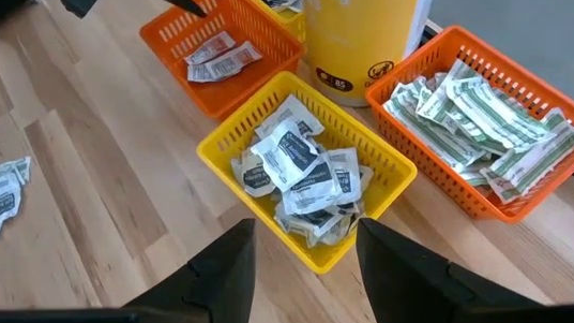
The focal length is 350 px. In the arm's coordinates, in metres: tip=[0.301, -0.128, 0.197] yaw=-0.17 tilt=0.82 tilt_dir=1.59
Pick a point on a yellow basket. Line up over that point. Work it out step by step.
Yellow basket: at (384, 172)
Going straight down, the gripper lands at: (339, 295)
Offset right in the picture ~ 0.047 m
Offset up in the picture ~ 0.097 m
Picture right, in the arm's axes = (cos(yaw), sin(yaw)) = (cos(-0.17), sin(-0.17)) = (0.986, -0.169)
Picture up, in the arm's axes = (-sin(yaw), cos(yaw)) = (0.169, 0.986)
Move = offset right * picture right + offset up * picture up = 0.047 * (0.986, -0.169) + 0.097 * (0.169, 0.986) = (0.063, 0.088) m
Target = tip + move = (0.301, -0.128) + (0.063, 0.088) = (0.364, -0.040) m
Distance to move = sqrt(0.063**2 + 0.088**2) = 0.108 m
Lined up before moving (within 0.02 m)? 0.108 >= 0.02, so no
